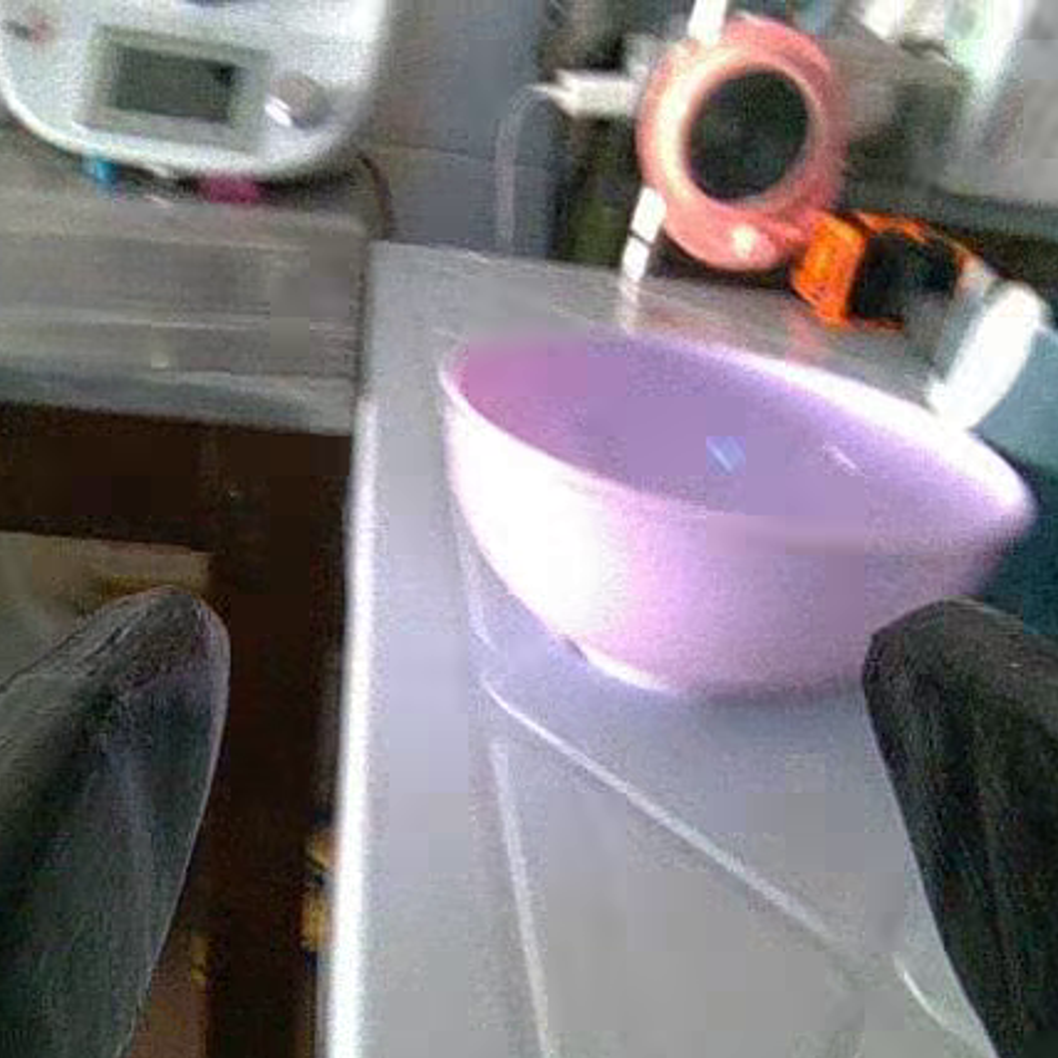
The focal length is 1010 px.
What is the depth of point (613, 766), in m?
0.213
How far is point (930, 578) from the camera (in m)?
0.192
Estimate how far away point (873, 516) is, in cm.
26.1
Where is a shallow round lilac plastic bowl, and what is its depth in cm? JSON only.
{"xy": [707, 514], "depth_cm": 18.6}
